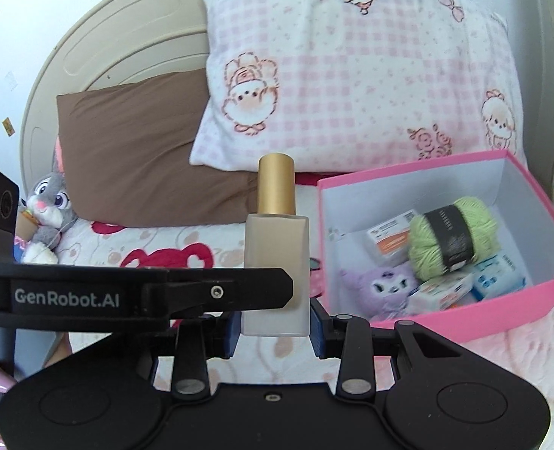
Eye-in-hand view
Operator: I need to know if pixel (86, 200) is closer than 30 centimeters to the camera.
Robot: No.
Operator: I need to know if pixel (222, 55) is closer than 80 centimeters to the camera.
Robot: Yes.
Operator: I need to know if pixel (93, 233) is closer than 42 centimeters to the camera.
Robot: No.
